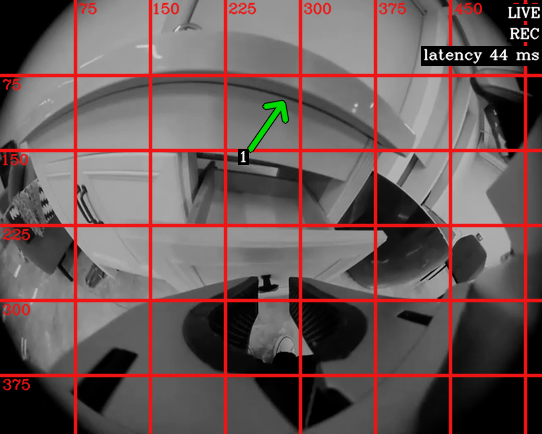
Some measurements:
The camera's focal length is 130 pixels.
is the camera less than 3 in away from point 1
no

